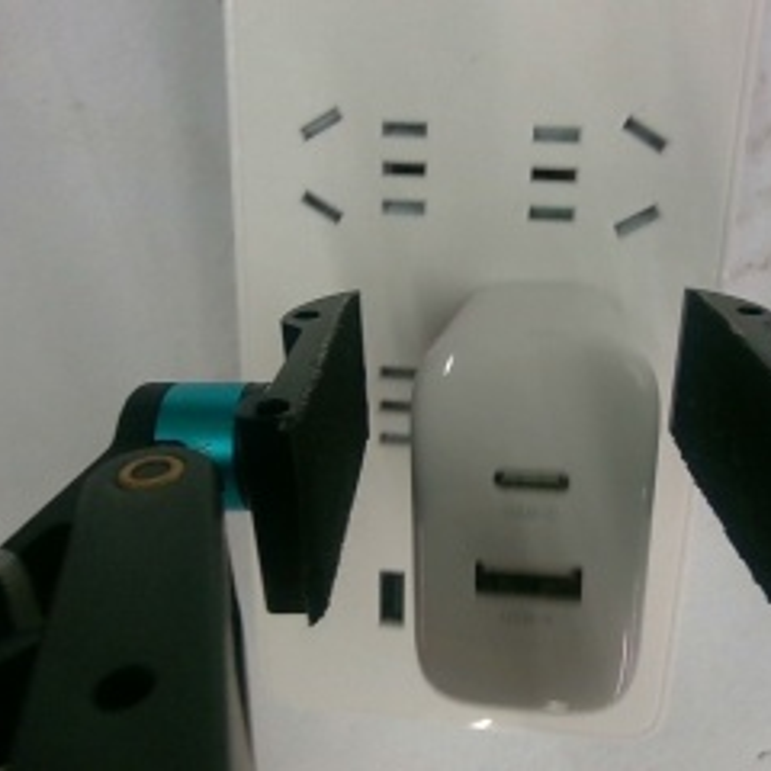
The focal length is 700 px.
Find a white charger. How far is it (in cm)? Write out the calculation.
Location: (534, 390)
Endpoints: (416, 496), (650, 496)
Size in pixels = 650 − 416 = 234 px
Real size ≈ 2.8 cm
Depth = focal length × real size / size in pixels = 700 × 2.8 / 234 = 8.4 cm
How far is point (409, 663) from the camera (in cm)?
14.2
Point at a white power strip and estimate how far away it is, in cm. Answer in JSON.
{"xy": [486, 142], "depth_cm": 11.5}
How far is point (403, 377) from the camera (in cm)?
12.7
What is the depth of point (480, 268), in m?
0.121
